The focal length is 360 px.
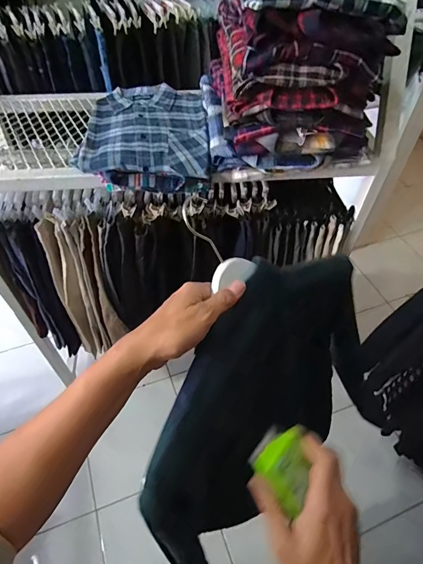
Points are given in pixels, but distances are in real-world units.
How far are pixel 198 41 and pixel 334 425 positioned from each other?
64.66 inches

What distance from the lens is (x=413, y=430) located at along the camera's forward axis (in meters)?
1.23

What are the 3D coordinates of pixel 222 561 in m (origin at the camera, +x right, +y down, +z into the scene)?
(0.038, 0.939, 1.211)

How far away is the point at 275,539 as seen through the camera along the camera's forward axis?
351mm

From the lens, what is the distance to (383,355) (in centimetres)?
127.5

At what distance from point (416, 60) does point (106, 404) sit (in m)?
1.62

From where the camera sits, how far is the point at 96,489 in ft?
4.30

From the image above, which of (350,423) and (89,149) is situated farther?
(350,423)

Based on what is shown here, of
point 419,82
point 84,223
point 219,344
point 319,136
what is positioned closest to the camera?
point 219,344

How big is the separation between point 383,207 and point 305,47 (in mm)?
1806

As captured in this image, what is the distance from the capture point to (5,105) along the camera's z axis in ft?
3.06

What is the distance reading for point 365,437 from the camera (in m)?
1.40

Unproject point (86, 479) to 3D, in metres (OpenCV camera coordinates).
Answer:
(-0.453, 0.717, 1.309)

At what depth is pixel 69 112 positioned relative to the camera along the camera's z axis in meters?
0.94

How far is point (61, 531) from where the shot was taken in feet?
4.06

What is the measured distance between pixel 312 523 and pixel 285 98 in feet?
2.05

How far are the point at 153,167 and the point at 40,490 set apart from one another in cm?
57.9

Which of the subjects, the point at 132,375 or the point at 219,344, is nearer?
the point at 132,375

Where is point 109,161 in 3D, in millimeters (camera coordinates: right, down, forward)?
(-204, -241, 720)

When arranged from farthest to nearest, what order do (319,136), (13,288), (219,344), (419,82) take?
(419,82), (13,288), (319,136), (219,344)

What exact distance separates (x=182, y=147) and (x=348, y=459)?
4.411ft

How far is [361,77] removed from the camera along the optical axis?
635 millimetres

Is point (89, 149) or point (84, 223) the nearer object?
point (89, 149)
